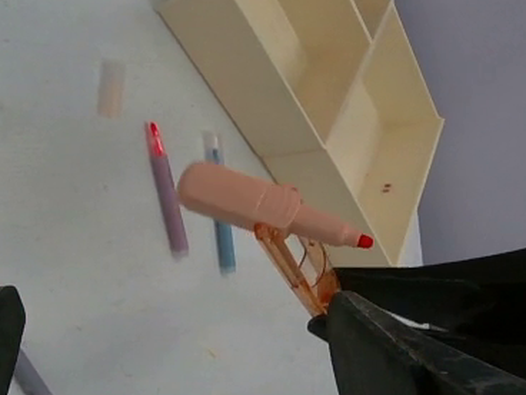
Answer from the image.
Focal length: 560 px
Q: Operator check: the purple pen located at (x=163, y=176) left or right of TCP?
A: Left
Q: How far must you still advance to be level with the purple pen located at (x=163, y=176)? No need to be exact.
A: About 23 cm
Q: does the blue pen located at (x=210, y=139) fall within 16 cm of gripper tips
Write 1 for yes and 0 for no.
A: 0
